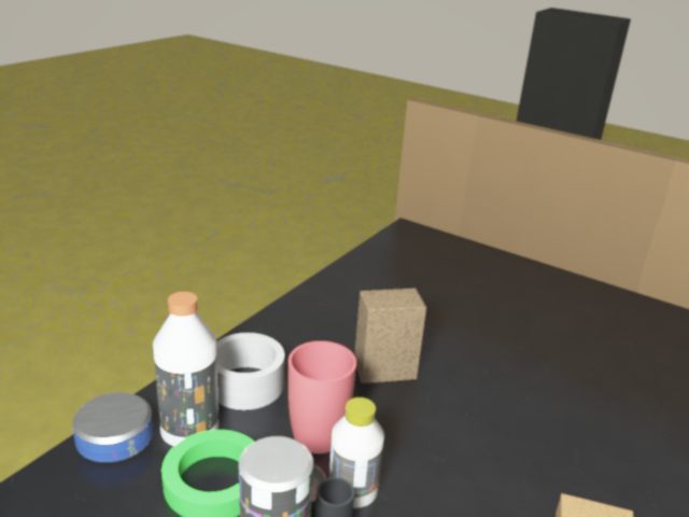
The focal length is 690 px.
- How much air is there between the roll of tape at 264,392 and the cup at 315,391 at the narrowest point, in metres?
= 0.047
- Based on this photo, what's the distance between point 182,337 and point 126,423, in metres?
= 0.127
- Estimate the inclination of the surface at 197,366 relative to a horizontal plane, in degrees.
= 90
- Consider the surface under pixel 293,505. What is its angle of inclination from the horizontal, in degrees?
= 90
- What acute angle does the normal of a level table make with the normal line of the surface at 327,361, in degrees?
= 89
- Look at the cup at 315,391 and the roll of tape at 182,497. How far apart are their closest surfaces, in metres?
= 0.047
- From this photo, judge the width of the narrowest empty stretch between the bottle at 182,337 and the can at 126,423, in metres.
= 0.008
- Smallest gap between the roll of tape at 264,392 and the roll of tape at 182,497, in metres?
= 0.065
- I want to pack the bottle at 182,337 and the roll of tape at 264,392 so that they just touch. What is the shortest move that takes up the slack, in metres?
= 0.019
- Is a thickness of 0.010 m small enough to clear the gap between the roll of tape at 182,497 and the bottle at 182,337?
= No
